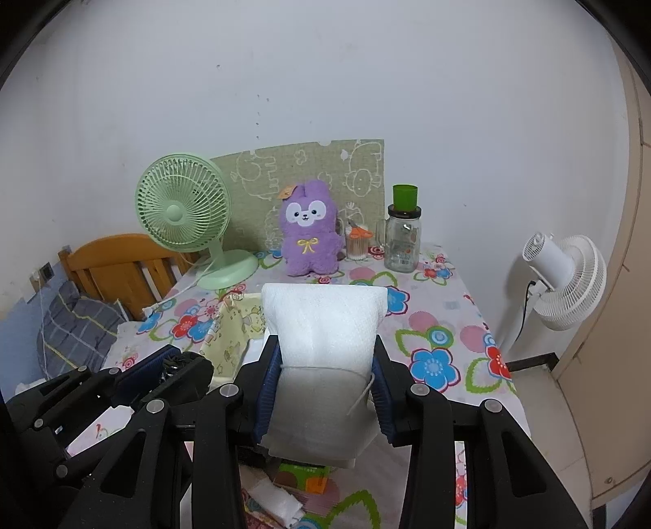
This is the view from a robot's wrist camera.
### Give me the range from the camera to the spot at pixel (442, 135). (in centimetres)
about 48.8 cm

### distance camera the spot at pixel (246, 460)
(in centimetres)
about 21.5 cm

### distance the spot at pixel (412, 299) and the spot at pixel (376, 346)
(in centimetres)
about 38.5 cm

